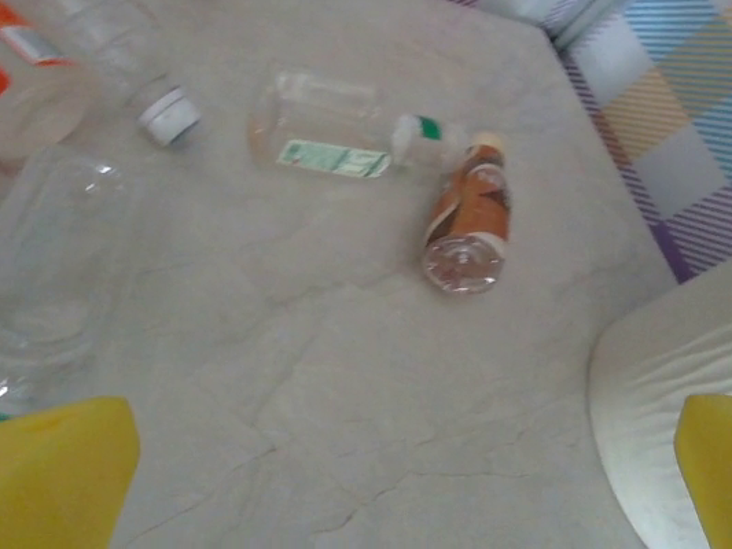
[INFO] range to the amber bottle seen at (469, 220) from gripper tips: 10.7 inches
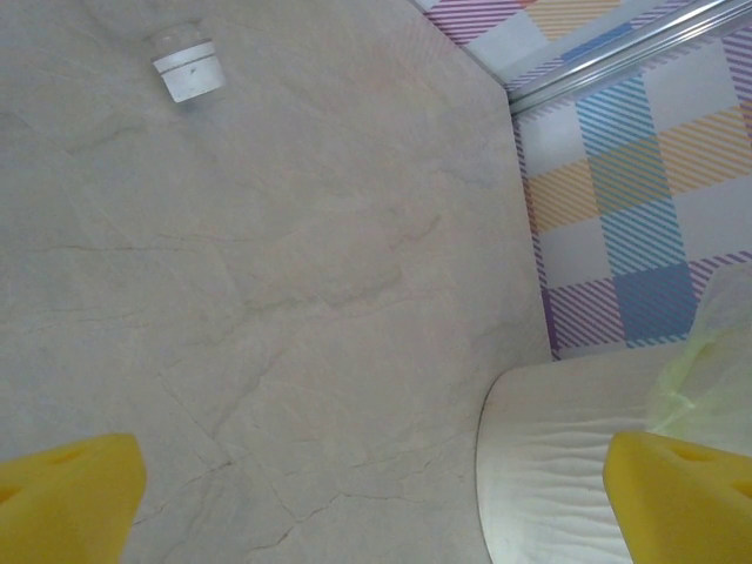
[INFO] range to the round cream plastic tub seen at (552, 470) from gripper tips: 12.6 inches
